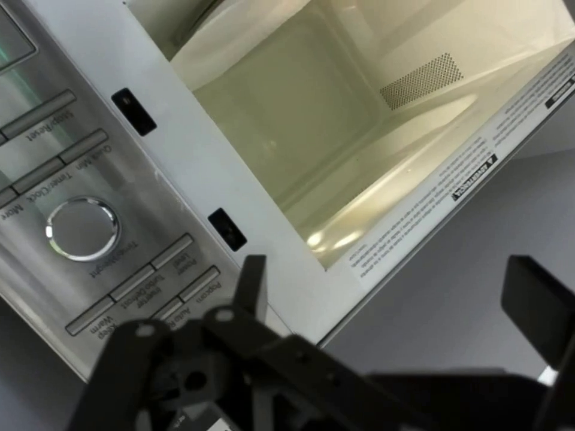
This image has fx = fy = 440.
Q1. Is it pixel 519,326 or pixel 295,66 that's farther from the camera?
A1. pixel 295,66

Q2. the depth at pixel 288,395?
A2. 86 millimeters

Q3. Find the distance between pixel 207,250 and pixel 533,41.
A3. 363 millimeters

